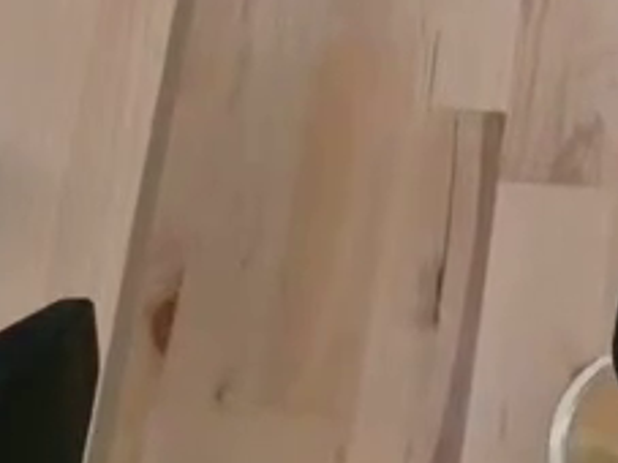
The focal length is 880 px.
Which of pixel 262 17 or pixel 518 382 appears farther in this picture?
pixel 262 17

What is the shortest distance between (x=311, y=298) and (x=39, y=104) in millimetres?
156

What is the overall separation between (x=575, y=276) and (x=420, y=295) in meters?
0.061

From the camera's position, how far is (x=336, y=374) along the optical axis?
36.5cm

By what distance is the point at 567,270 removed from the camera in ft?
1.156

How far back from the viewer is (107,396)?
0.772 ft

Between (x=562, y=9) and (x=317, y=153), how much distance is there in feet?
0.408

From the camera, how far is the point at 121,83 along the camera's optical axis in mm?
257

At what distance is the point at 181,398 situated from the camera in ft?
1.247

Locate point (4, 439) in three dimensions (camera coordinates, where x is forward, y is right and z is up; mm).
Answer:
(83, -29, -20)

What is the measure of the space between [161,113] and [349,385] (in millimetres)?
156

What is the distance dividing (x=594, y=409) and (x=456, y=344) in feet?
0.406

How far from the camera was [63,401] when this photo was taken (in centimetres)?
9.9

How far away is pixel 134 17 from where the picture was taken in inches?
10.34

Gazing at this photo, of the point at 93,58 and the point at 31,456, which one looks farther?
the point at 93,58

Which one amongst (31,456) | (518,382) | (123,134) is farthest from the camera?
(518,382)

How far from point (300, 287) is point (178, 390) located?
0.069m

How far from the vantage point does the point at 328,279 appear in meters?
0.378

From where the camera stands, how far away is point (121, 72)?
258 millimetres

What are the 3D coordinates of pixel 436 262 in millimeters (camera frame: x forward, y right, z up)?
(367, 52, -13)

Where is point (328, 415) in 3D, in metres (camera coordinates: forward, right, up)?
(0.361, 0.007, -0.074)

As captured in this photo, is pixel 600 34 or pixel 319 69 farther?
pixel 319 69

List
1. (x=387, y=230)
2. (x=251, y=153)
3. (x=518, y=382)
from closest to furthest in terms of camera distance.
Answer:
(x=518, y=382) < (x=387, y=230) < (x=251, y=153)
